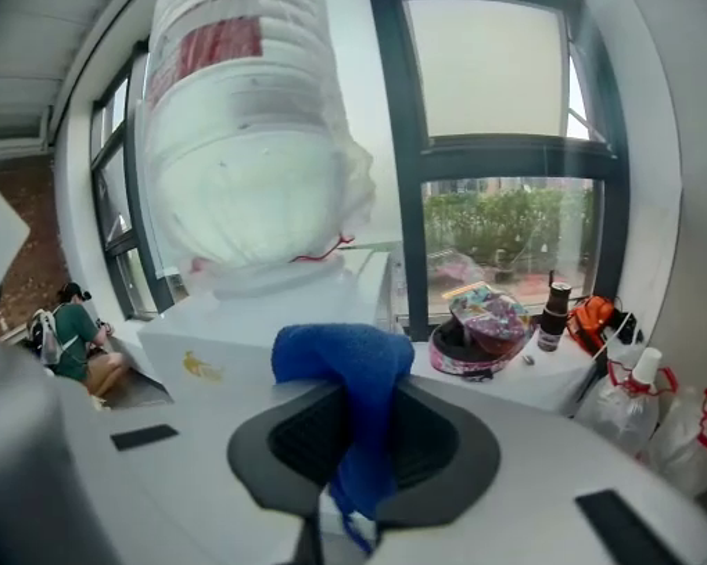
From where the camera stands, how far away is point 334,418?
0.278 feet

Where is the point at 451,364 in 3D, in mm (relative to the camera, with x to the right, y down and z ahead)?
(301, 263, 592)

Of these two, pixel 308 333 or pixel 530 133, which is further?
pixel 530 133

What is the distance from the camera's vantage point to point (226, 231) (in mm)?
177

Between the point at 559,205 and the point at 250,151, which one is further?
the point at 559,205

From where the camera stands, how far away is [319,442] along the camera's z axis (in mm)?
76

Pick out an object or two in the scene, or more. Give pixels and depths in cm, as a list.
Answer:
- dispenser (265, 315): 17.4 cm
- cloth (348, 377): 9.3 cm

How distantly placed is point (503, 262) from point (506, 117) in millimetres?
630

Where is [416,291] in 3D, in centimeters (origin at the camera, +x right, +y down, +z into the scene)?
(22.8, 3.4, 73.6)

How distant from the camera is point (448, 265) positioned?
92.3 centimetres

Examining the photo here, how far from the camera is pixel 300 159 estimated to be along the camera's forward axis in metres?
0.165

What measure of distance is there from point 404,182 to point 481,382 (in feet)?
2.268

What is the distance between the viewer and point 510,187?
2.242 ft

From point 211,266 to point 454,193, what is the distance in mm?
881

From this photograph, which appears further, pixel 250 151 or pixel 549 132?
pixel 549 132

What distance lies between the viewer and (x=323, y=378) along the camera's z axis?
0.099 m

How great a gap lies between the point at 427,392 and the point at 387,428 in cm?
3.3

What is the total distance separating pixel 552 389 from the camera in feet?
1.555
